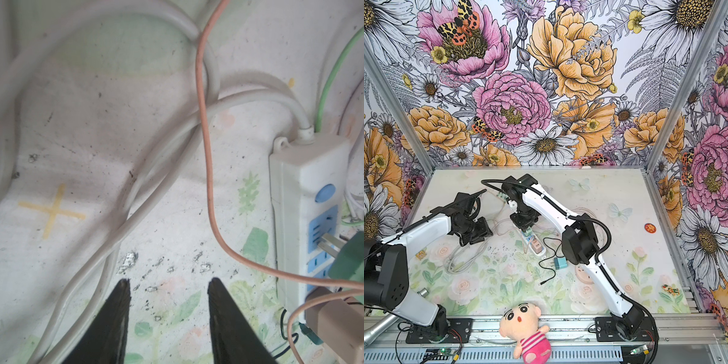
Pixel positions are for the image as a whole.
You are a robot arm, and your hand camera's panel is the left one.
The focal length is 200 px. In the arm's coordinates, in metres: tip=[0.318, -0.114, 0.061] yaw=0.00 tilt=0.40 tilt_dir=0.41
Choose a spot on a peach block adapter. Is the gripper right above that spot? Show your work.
Peach block adapter: pixel (340, 324)
Spot straight below the gripper: (140, 232)
Error right in the picture ~ 0.160 m
Error up in the picture ~ -0.093 m
Picture right, in the arm's axes = (cos(yaw), sin(yaw)) = (cos(0.00), sin(0.00)) = (1.000, 0.000)
Picture up, in the arm's axes = (-sin(yaw), cos(yaw)) = (0.000, 1.000)
Move = error right * picture right + error up * picture up = 0.160 * (1.000, 0.000) + (-0.093) * (0.000, 1.000) = (0.160, -0.093) m
Target = tip + move = (0.318, -0.114) + (0.160, -0.093) = (0.478, -0.207) m
Length of the move = sqrt(0.160**2 + (-0.093)**2) = 0.185 m
Lined up (within 0.02 m)? 0.185 >= 0.02, so no
